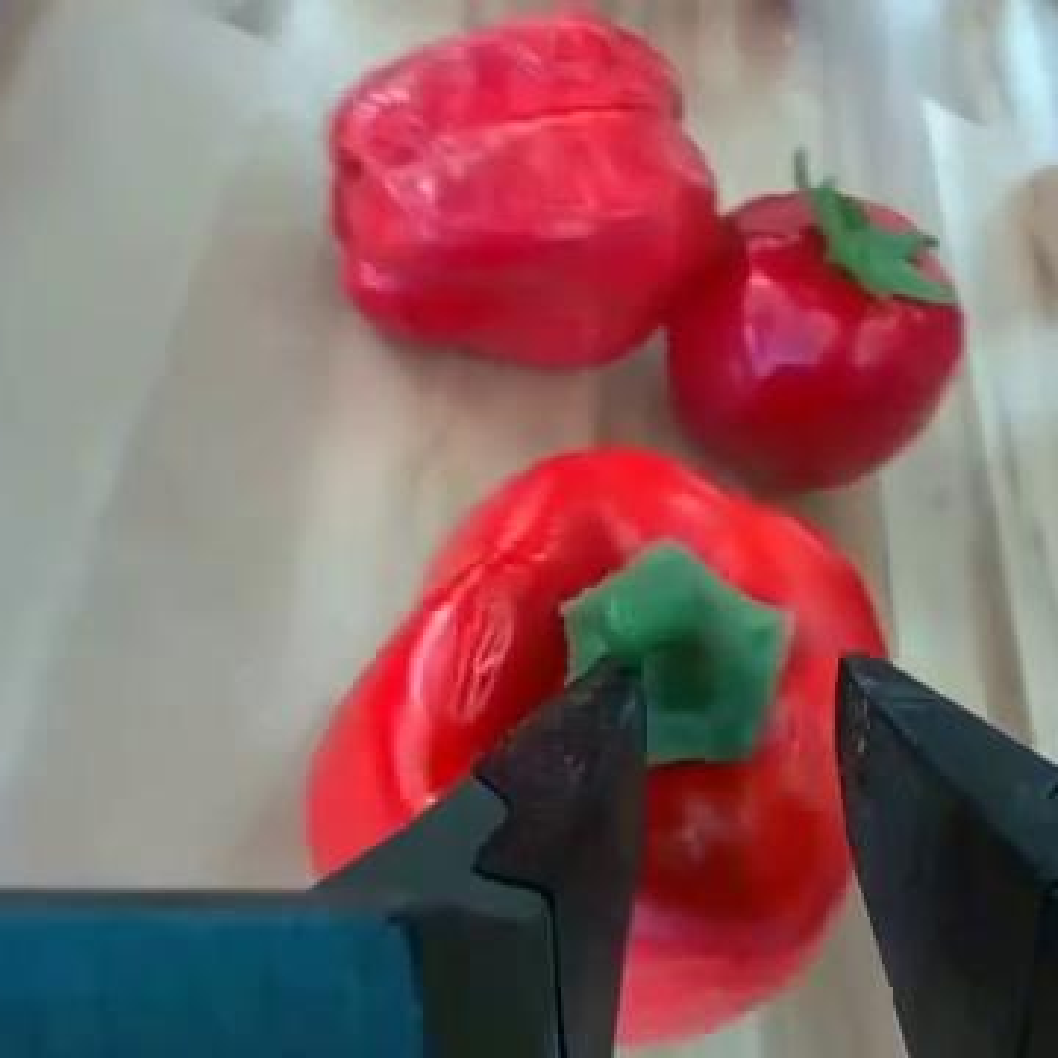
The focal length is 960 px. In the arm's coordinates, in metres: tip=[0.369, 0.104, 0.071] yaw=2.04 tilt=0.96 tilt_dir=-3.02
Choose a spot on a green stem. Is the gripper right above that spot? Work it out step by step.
Green stem: pixel (674, 633)
Where the gripper would land: (732, 716)
Offset right in the picture ≈ -0.009 m
Offset up in the picture ≈ 0.008 m
Picture right, in the arm's axes = (cos(yaw), sin(yaw)) = (cos(2.04), sin(2.04)) = (-0.452, 0.892)
Picture up, in the arm's axes = (-sin(yaw), cos(yaw)) = (-0.892, -0.452)
Move = offset right * picture right + offset up * picture up = -0.009 * (-0.452, 0.892) + 0.008 * (-0.892, -0.452) = (-0.003, -0.012) m
Goal = tip + move = (0.369, 0.104) + (-0.003, -0.012) = (0.366, 0.092) m
Distance to move = sqrt((-0.003)^2 + (-0.012)^2) = 0.012 m
Lined up (within 0.02 m)? 0.012 < 0.02, so yes
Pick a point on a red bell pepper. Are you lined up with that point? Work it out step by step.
Red bell pepper: pixel (724, 853)
Where the gripper would land: (732, 716)
Offset right in the picture ≈ 0.003 m
Offset up in the picture ≈ -0.015 m
Picture right, in the arm's axes = (cos(yaw), sin(yaw)) = (cos(2.04), sin(2.04)) = (-0.452, 0.892)
Picture up, in the arm's axes = (-sin(yaw), cos(yaw)) = (-0.892, -0.452)
Move = offset right * picture right + offset up * picture up = 0.003 * (-0.452, 0.892) + (-0.015) * (-0.892, -0.452) = (0.012, 0.009) m
Goal = tip + move = (0.369, 0.104) + (0.012, 0.009) = (0.381, 0.113) m
Distance to move = sqrt(0.012^2 + 0.009^2) = 0.015 m
Lined up (within 0.02 m)? 0.015 < 0.02, so yes
